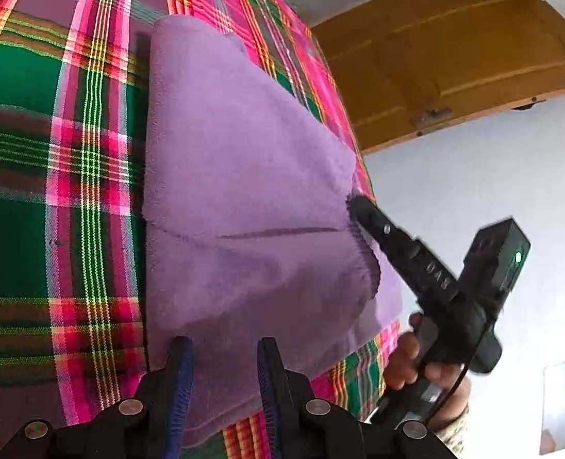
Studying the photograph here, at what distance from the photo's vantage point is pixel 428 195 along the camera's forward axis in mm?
1304

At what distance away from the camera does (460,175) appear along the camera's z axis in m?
1.226

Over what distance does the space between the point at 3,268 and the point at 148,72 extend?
0.453 feet

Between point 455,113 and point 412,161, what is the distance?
338mm

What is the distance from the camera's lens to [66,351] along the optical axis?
84 mm

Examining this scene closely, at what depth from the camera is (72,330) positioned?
89 millimetres

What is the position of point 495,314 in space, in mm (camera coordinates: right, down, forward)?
(171, 60, 204)

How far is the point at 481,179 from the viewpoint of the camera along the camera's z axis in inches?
45.92

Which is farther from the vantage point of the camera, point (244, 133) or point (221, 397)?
point (244, 133)

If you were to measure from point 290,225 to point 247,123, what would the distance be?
72 mm

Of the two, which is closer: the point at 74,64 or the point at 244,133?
the point at 74,64

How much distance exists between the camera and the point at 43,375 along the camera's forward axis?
7.4 centimetres

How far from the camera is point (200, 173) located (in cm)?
15.6

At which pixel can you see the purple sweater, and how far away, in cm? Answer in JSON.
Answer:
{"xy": [232, 198], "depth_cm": 17.1}

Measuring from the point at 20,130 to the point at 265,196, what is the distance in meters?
0.139

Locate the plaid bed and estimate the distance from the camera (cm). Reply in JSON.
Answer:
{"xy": [0, 219], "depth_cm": 7.6}

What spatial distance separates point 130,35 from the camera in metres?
0.154

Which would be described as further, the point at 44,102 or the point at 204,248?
the point at 204,248

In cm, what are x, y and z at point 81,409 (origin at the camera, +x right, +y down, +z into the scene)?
(-6.8, 6.2, 8.1)
